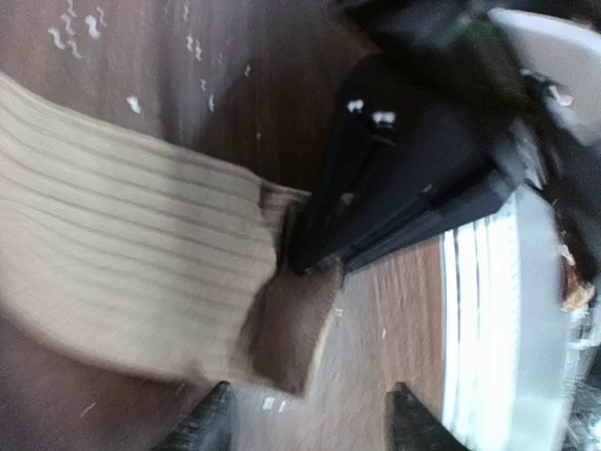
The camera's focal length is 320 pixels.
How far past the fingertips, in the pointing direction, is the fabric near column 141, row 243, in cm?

2.5 cm

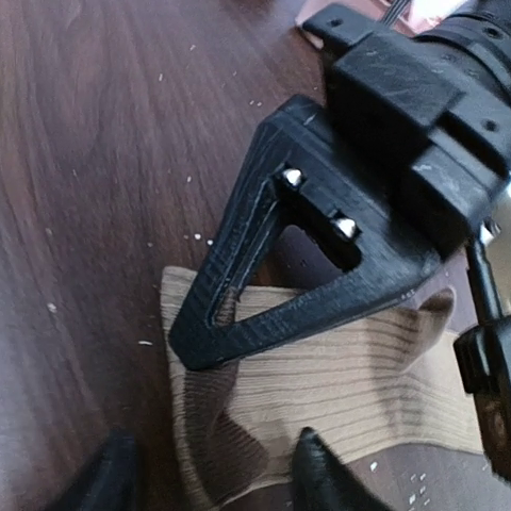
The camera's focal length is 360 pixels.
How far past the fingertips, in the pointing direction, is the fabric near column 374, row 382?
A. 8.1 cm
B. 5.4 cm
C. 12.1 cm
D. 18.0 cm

B

